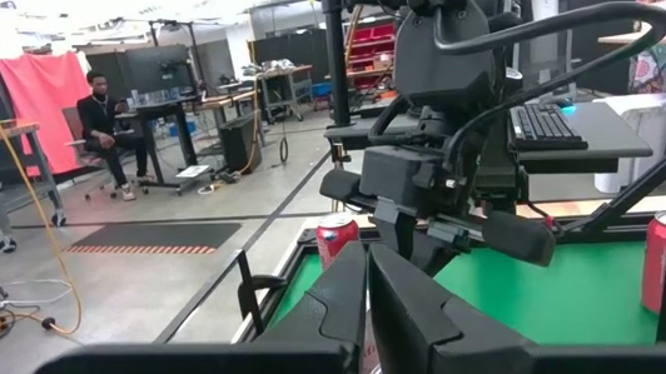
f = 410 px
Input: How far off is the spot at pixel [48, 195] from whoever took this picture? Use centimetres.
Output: 397.2 centimetres
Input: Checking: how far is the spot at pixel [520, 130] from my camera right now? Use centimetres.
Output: 104.7 centimetres
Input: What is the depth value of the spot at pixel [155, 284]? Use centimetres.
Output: 253.4 centimetres
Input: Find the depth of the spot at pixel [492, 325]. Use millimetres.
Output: 63 millimetres
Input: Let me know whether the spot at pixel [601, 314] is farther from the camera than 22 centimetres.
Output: yep
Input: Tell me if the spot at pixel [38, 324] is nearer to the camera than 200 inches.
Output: yep
